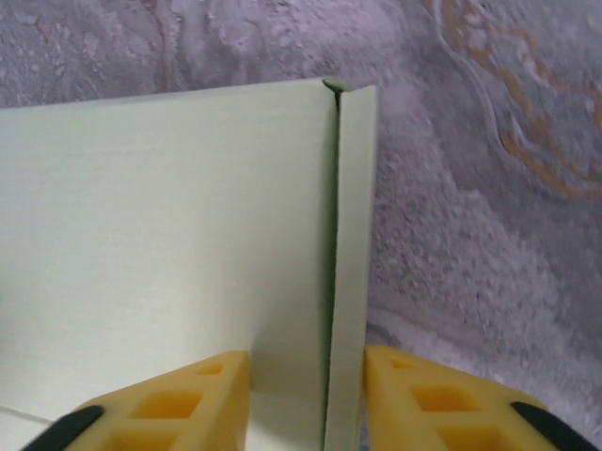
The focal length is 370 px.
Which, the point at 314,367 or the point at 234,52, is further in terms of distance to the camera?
the point at 234,52

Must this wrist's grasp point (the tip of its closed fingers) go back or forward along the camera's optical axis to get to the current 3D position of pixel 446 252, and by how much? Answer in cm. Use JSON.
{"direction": "forward", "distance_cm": 2.5}

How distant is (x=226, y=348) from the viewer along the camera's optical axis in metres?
0.097

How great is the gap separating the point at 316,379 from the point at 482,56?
10.7 cm

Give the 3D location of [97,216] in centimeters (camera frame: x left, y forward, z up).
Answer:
(6.2, 11.1, 0.3)

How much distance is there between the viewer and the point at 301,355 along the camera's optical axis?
3.54 inches

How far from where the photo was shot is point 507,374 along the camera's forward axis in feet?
0.373

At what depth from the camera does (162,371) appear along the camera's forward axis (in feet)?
0.343

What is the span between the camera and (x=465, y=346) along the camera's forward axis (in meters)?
0.117

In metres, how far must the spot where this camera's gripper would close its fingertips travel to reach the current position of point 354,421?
0.017

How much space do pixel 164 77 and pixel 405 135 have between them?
101 millimetres

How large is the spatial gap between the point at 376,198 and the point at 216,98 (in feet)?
0.199

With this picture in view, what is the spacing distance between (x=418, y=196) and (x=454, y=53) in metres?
0.047

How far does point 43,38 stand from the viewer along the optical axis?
0.170 m

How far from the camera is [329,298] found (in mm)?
89

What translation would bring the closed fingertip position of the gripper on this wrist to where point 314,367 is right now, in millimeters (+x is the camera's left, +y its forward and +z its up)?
(-2, -5, 1)

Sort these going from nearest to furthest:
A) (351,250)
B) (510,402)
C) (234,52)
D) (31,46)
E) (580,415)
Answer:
(510,402), (351,250), (580,415), (234,52), (31,46)

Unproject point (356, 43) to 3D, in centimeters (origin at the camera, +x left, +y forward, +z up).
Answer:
(-1.9, 12.6, 6.3)

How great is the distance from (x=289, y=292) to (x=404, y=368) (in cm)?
3.2

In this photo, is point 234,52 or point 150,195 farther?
point 234,52

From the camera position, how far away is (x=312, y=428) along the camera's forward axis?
90mm

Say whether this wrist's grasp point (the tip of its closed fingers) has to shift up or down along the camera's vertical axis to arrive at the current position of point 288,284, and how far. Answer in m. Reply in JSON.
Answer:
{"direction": "up", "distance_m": 0.021}

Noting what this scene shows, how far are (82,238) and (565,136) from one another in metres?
0.149

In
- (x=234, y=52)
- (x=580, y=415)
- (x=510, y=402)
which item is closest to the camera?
(x=510, y=402)

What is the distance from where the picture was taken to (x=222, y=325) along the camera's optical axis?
0.320 feet

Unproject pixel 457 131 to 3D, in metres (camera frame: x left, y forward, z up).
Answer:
(-0.050, 0.117, 0.030)
